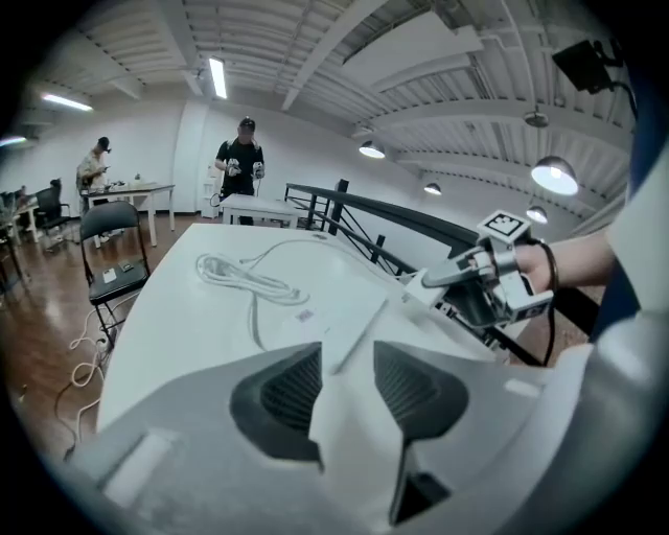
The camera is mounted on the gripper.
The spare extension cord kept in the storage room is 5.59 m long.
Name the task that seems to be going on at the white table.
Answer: Handling a white cable with grippers
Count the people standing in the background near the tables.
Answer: There are two people standing in the background.
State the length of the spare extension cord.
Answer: 5.59 m
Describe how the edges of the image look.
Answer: The corners are dark and the view is curved, as with a fisheye lens.
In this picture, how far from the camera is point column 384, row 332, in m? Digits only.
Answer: 0.25
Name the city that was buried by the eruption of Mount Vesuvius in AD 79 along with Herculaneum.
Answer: Pompeii was buried by that eruption along with Herculaneum.
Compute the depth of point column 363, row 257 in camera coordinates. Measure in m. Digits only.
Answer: 0.59
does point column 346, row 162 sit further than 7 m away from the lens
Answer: no
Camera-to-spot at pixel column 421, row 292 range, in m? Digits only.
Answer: 0.23
